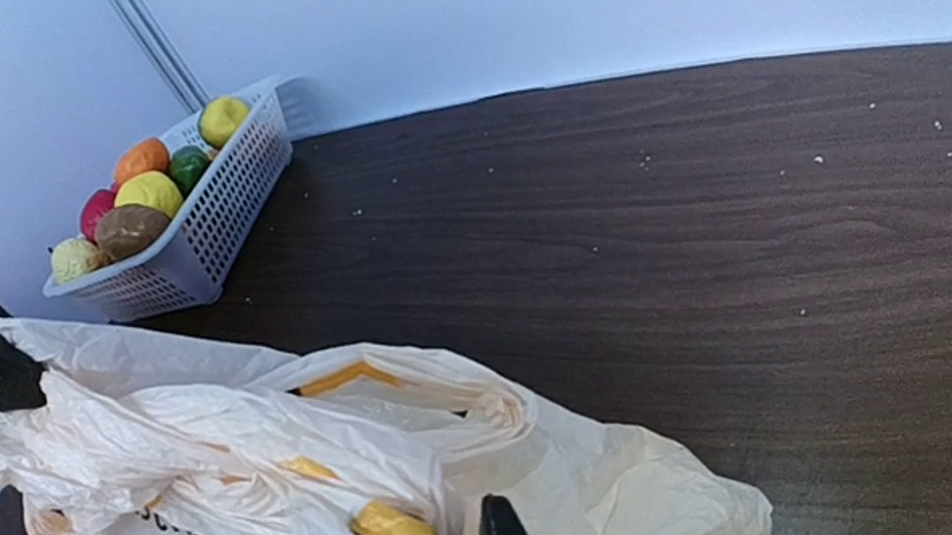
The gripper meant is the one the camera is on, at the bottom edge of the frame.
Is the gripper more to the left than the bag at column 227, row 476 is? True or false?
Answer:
False
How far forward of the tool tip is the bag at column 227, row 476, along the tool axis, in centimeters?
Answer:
1.4
